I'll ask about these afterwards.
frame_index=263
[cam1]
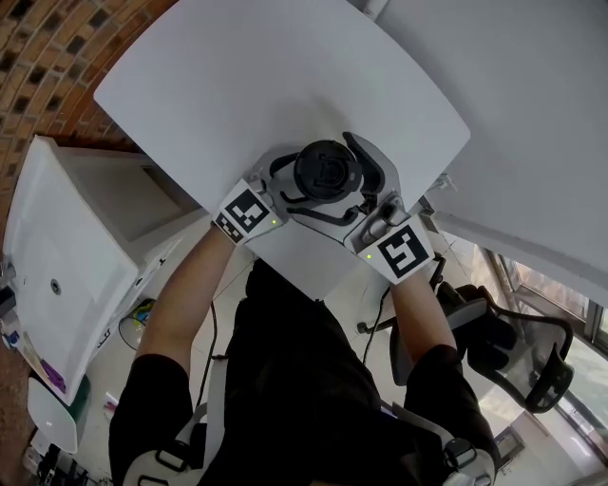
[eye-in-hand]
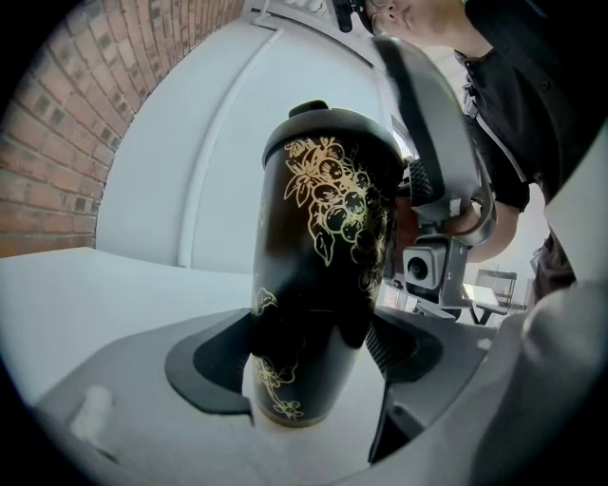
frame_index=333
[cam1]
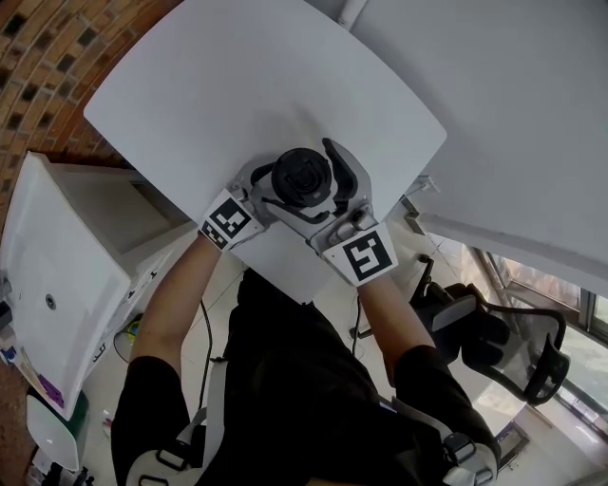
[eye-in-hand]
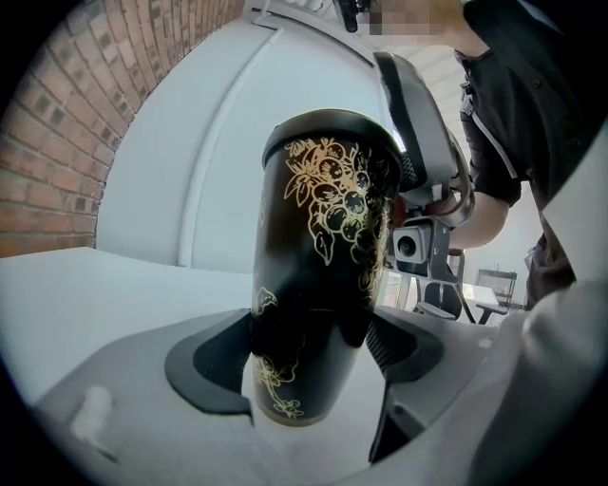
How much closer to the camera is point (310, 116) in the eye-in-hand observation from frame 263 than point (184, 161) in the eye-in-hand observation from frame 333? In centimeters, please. 29.8 cm.
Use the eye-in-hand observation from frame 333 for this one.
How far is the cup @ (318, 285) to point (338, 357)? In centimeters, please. 5.9 cm.
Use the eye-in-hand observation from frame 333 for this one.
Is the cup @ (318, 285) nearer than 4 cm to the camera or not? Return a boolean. False
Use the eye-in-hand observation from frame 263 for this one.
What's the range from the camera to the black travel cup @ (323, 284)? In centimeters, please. 7.3 cm.
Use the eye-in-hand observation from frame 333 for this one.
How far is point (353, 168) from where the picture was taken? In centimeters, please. 7.0 cm.
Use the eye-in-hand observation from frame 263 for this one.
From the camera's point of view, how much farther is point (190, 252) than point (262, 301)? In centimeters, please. 31.5 cm.
